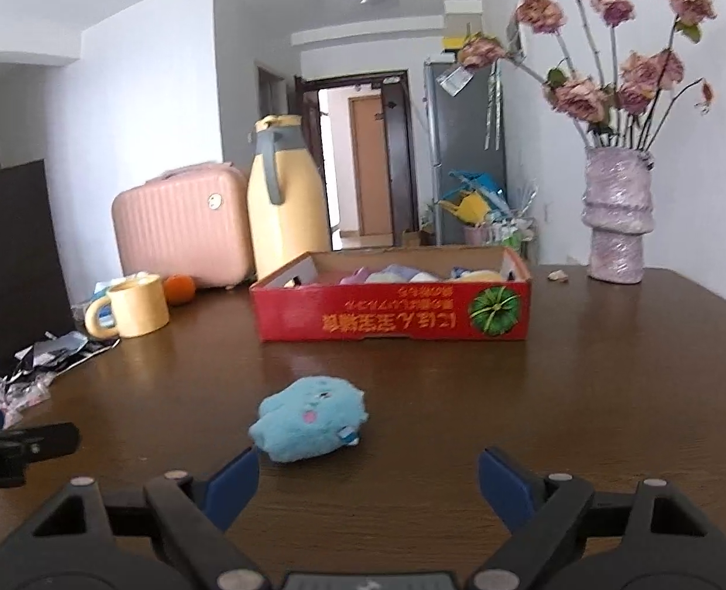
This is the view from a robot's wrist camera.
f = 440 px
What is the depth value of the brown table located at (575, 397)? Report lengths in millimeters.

The brown table located at (575, 397) sits about 344 millimeters away.

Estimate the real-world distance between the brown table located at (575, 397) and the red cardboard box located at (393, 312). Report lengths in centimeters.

It's about 22.3 centimeters.

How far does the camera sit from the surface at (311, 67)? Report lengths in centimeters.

The depth is 459.1 centimeters.

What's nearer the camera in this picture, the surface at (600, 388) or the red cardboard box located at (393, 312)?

The surface at (600, 388) is closer.

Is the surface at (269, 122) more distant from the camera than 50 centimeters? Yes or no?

yes

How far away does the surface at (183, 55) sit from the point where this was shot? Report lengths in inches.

I'd say 106.1 inches.

